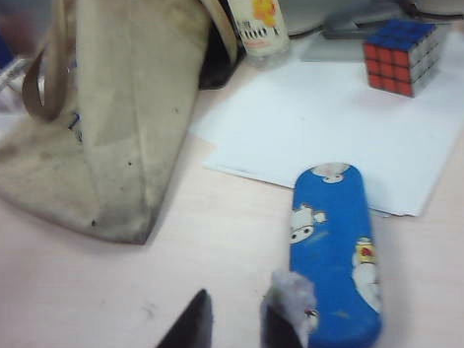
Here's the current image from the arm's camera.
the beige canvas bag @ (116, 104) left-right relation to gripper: Left
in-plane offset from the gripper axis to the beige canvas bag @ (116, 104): 17.1 cm to the left and 15.3 cm down
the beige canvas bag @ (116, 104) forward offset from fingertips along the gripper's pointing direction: 35.1 cm
